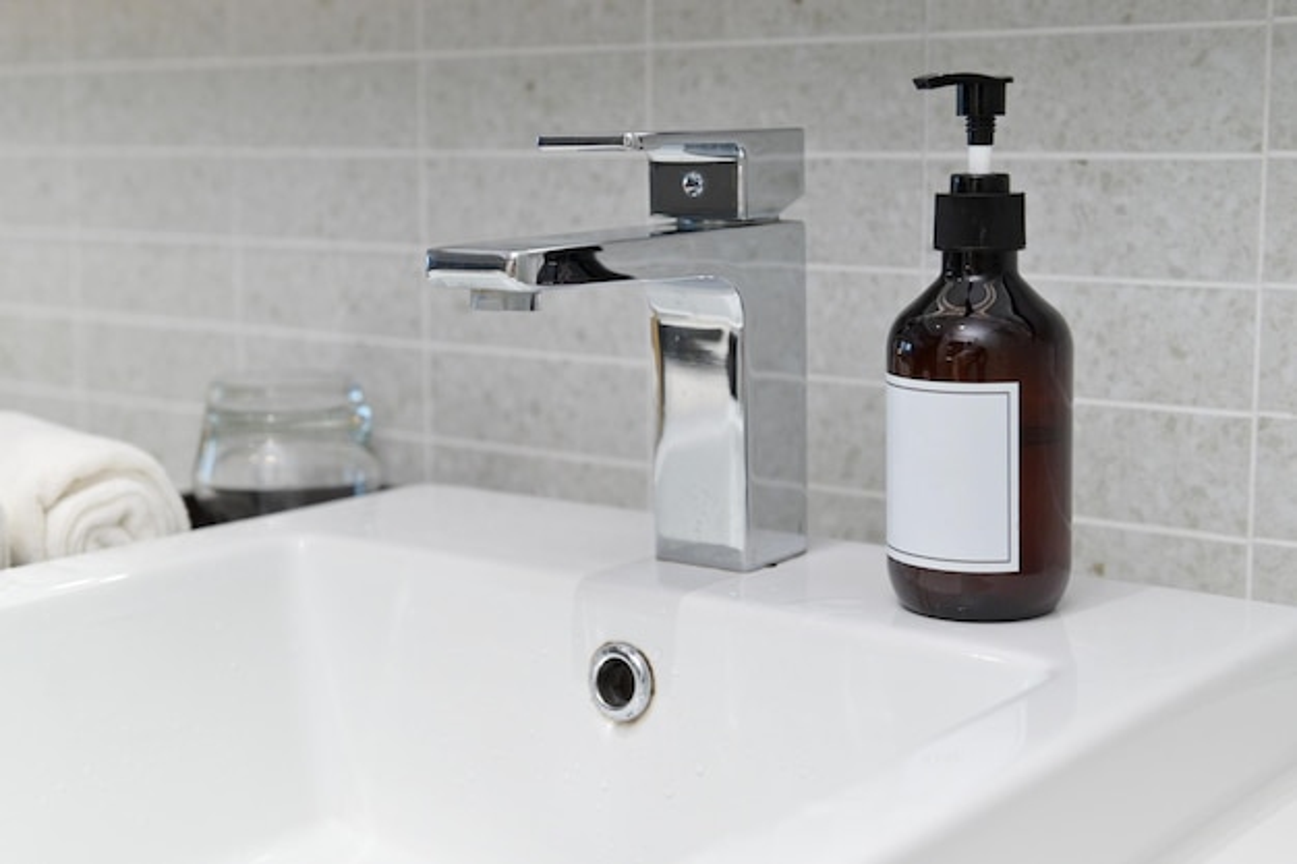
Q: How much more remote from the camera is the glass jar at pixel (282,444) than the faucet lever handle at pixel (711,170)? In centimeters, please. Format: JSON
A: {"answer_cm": 21.1}
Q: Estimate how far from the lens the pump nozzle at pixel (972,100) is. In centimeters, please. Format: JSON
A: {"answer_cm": 101.3}
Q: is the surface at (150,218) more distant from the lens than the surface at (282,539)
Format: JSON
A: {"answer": true}
